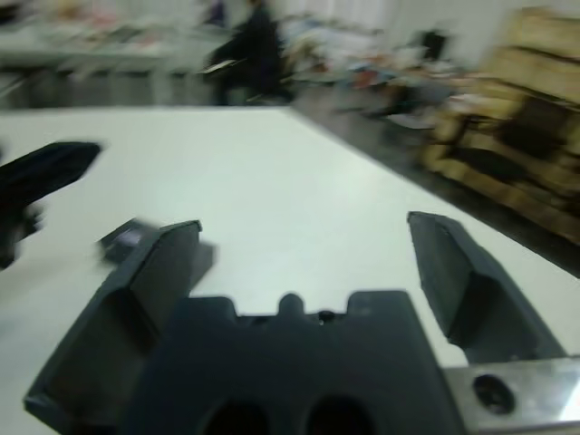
**Question:** I'd like the distance from the camera to pixel <556, 16>.
Options: 7.0 ft | 21.2 ft | 12.2 ft
**Answer:** 7.0 ft

**Question:** Which one is closer to the lens, pixel <26, 376> or pixel <479, 22>, in this image?
Options: pixel <479, 22> | pixel <26, 376>
**Answer:** pixel <26, 376>

**Question:** For this image, is the camera closer to pixel <246, 181> or not, when compared with pixel <446, 157>?
Options: No | Yes
**Answer:** Yes

**Question:** How much distance separates the camera from pixel <275, 94>?
Options: 7.8 ft | 14.7 ft | 27.8 ft
**Answer:** 7.8 ft

**Question:** What's the straight distance from pixel <556, 16> over to pixel <446, 157>?
Options: 2.5 ft | 4.7 ft | 9.0 ft | 1.3 ft
**Answer:** 4.7 ft

**Question:** Is the separation between pixel <513, 45> and the camera under 5 ft?
Options: Yes | No
**Answer:** No

**Question:** Calculate the distance from pixel <479, 22> to pixel <246, 181>.
Options: 21.5 ft | 14.9 ft
**Answer:** 14.9 ft

